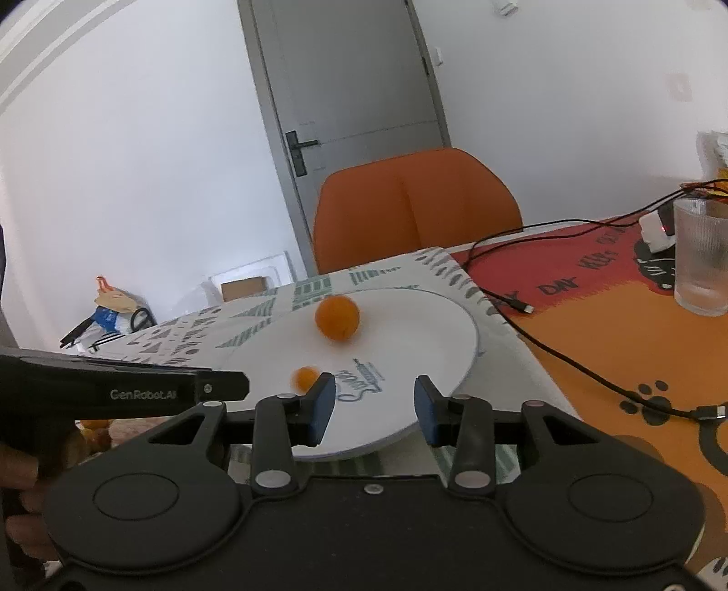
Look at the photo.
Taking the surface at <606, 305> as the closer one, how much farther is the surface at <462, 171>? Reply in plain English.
Just about 46.8 cm.

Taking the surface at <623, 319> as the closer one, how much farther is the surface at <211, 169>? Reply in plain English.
Just about 124.7 cm.

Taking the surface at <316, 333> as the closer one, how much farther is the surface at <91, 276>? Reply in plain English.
Just about 126.0 cm.

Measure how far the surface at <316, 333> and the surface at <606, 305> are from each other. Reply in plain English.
About 28.9 cm apart.

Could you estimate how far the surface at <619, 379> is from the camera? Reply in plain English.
19.5 cm from the camera.

